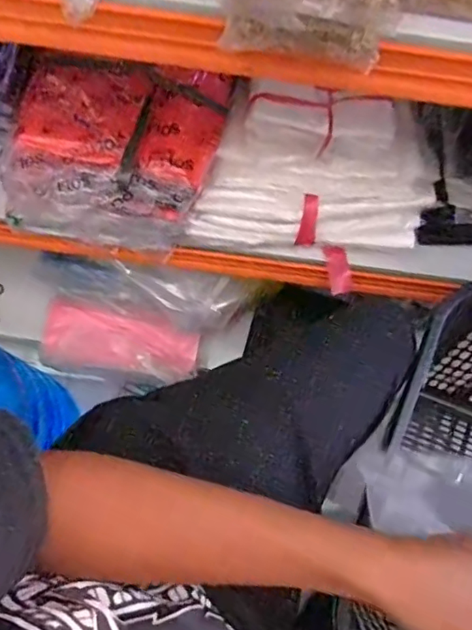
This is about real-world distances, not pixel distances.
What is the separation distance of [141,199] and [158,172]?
4.0cm

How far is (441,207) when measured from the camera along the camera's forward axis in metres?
0.59

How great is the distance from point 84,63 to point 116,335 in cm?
43.2

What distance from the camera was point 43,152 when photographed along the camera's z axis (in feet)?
1.82

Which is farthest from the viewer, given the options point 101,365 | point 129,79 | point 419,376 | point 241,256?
point 101,365

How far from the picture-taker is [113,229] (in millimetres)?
625

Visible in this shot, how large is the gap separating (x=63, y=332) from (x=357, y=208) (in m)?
0.52

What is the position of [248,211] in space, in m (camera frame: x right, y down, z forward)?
(0.014, -0.121, 0.615)

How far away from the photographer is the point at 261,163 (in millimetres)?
581

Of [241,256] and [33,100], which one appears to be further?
[241,256]

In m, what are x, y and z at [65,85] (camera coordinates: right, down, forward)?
(-0.192, -0.258, 0.588)

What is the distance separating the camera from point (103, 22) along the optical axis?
36.9cm

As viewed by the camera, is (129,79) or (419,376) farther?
(129,79)

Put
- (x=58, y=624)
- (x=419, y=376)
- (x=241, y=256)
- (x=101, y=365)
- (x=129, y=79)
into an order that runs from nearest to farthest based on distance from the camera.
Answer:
(x=58, y=624) → (x=419, y=376) → (x=129, y=79) → (x=241, y=256) → (x=101, y=365)

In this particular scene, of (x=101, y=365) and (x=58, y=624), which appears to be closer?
(x=58, y=624)

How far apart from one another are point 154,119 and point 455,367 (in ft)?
1.67

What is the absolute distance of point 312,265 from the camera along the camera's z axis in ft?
2.20

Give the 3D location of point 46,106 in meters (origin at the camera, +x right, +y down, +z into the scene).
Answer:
(-0.208, -0.229, 0.574)

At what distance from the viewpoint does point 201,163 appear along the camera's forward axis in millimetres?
573

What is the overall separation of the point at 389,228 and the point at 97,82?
37.6 centimetres

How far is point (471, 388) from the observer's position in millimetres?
765

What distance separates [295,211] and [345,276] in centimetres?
10.4

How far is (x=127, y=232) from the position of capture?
0.63 meters
